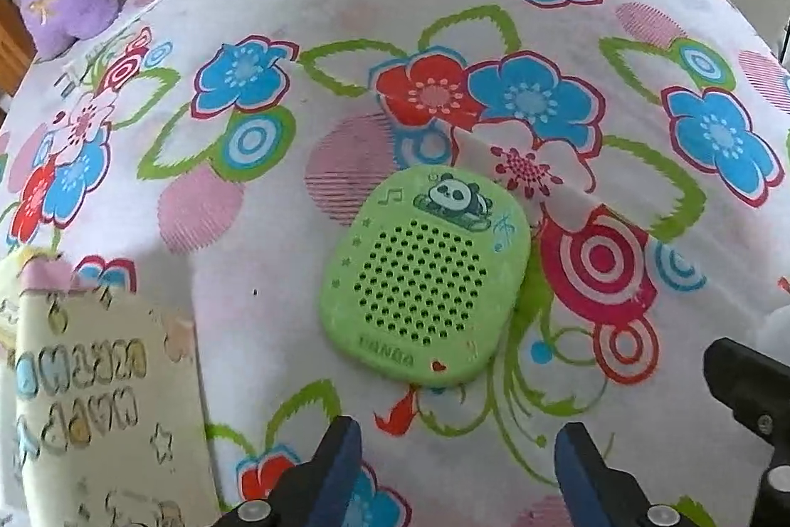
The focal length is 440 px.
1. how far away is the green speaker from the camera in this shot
17.0cm
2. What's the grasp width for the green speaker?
7.4cm
